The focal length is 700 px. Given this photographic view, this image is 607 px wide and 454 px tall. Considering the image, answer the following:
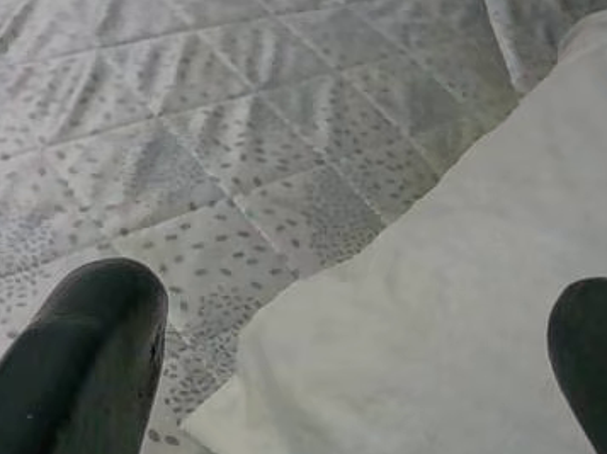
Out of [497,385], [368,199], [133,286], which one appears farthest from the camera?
[368,199]

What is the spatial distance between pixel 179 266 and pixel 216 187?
0.271ft

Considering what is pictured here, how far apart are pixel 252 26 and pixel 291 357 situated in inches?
16.48

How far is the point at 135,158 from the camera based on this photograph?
1.779 feet

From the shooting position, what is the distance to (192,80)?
621 millimetres

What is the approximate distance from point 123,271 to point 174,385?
1.128ft

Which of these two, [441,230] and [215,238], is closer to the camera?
[441,230]

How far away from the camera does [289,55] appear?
68.0 centimetres

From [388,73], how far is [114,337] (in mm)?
647

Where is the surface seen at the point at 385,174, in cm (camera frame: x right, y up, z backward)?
(7.1, 4.5, -59.8)

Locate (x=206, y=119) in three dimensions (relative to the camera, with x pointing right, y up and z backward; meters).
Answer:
(-0.081, 0.090, -0.590)

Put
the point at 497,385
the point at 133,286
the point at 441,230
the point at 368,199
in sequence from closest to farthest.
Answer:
the point at 133,286
the point at 497,385
the point at 441,230
the point at 368,199

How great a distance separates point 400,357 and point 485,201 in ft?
0.387

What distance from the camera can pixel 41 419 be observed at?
2.57 inches

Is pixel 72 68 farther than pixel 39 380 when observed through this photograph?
Yes

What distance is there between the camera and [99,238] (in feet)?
1.594

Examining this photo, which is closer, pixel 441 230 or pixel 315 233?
pixel 441 230

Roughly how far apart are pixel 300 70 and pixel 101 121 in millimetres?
201

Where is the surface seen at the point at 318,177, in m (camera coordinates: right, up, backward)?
(0.013, 0.040, -0.575)

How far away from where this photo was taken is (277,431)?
378 mm

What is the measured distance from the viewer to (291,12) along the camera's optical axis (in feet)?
2.388

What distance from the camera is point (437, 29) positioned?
2.541 feet

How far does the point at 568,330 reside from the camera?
4.02 inches
